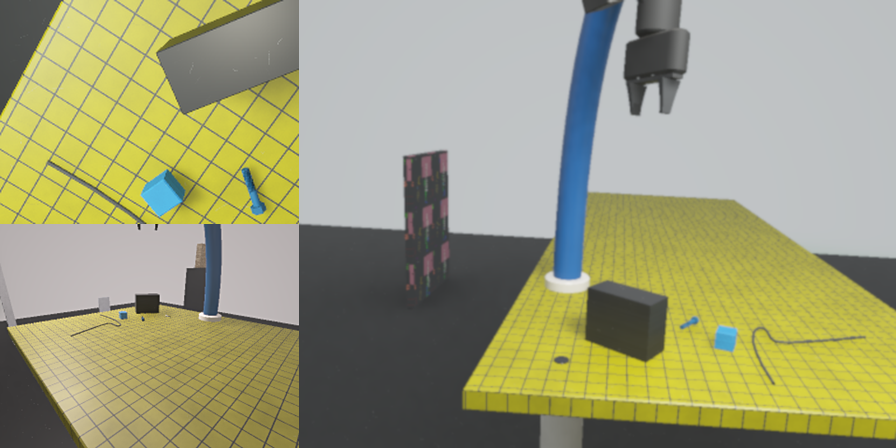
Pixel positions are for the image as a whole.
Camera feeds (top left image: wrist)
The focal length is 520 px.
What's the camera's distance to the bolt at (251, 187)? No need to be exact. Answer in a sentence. The depth is 0.48 meters.
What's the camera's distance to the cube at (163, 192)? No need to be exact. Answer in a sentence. The depth is 0.48 meters.
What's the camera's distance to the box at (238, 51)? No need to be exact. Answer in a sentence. The depth is 0.38 meters.
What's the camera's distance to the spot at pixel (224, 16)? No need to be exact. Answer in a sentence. The depth is 0.46 meters.
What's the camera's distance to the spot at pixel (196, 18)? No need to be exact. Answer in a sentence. The depth is 0.46 meters.
